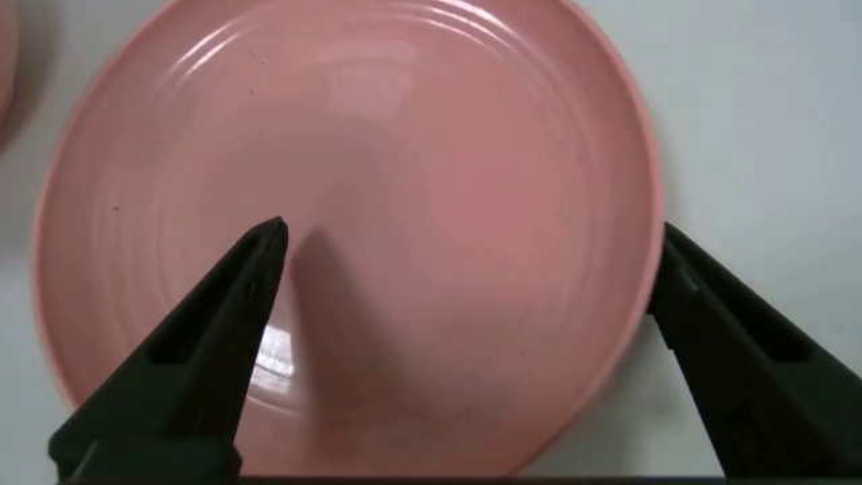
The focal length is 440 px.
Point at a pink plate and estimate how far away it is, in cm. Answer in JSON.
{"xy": [403, 148], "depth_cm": 13.4}
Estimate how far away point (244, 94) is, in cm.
14.5
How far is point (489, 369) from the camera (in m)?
0.12
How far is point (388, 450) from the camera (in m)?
0.12
